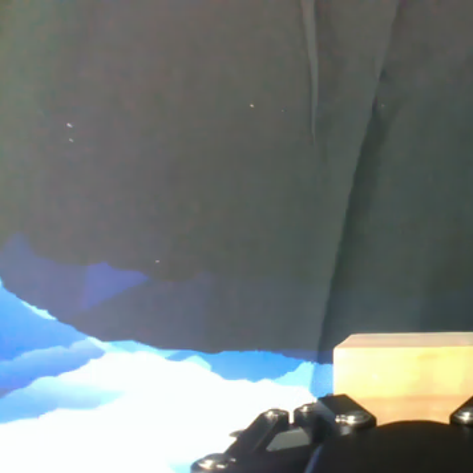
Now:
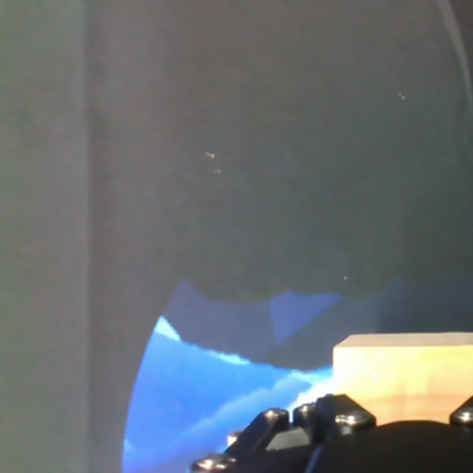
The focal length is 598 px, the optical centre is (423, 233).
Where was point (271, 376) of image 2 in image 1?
[70, 337]
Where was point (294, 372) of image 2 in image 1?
[92, 337]
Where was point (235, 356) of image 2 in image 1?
[45, 312]
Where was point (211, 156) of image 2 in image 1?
[64, 124]
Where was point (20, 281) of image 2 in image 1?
out of view
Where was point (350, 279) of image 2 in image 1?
[164, 263]
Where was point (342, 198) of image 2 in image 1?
[174, 187]
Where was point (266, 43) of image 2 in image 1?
[136, 30]
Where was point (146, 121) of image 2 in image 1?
[13, 81]
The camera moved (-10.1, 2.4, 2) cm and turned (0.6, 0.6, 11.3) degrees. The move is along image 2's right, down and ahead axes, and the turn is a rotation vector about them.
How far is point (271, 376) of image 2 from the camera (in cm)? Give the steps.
In image 1: (70, 337)
Lens distortion: small
With the camera's turn undone = (70, 337) rotated by (-0.6, -0.6, -11.3) degrees = (89, 412)
Disparity in x = 89 - 271 = -182 px
Pixels from centre = 89 - 423 = -334 px
Depth = (focal length × move right - pixels from centre × move ahead) / disparity = (598 × (-10.1) - (-334) × 2) / (-182) = (-6039.8 - (-668)) / (-182) = -5371.8 / (-182) = 29.5 cm
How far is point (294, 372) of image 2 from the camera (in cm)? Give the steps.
In image 1: (92, 337)
Lens distortion: small
With the camera's turn undone = (92, 337) rotated by (-0.6, -0.6, -11.3) degrees = (111, 408)
Disparity in x = 111 - 294 = -183 px
Pixels from centre = 111 - 423 = -312 px
Depth = (focal length × move right - pixels from centre × move ahead) / disparity = (598 × (-10.1) - (-312) × 2) / (-183) = (-6039.8 - (-624)) / (-183) = -5415.8 / (-183) = 29.6 cm
